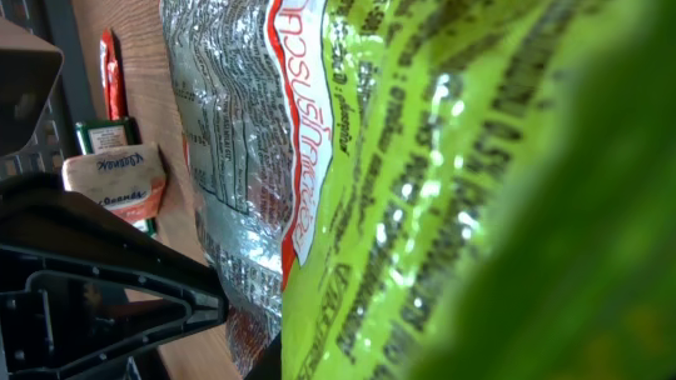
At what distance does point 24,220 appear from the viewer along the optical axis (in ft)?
0.459

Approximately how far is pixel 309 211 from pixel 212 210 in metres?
0.060

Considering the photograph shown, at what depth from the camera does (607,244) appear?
4.3 centimetres

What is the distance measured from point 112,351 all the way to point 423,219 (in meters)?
0.151

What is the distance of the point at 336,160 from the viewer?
0.222 feet

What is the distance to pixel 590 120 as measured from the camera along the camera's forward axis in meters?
0.040

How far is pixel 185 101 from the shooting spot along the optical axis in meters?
0.121

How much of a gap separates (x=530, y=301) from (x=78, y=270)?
0.470 feet

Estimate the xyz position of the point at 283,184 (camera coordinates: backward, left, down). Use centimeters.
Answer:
(-8.6, 1.2, -0.1)

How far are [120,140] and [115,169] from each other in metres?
0.073

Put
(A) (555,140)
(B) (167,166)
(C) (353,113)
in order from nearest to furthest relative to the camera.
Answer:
1. (A) (555,140)
2. (C) (353,113)
3. (B) (167,166)

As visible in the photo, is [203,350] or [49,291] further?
[203,350]

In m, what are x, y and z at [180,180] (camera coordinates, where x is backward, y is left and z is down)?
(-0.226, 0.087, -0.005)

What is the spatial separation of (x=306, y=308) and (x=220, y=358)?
19.8 cm

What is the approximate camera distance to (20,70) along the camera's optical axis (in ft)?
0.434

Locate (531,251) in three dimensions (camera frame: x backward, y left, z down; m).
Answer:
(-0.043, -0.021, 0.007)

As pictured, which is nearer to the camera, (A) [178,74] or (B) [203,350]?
(A) [178,74]

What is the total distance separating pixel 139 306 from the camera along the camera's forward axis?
0.532ft

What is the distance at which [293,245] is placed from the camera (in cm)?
8.4

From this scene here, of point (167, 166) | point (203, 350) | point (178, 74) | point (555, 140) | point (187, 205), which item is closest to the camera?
point (555, 140)

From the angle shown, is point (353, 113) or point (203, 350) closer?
point (353, 113)

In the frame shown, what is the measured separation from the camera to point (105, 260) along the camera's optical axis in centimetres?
14.1

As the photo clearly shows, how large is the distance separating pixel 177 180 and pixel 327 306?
195mm
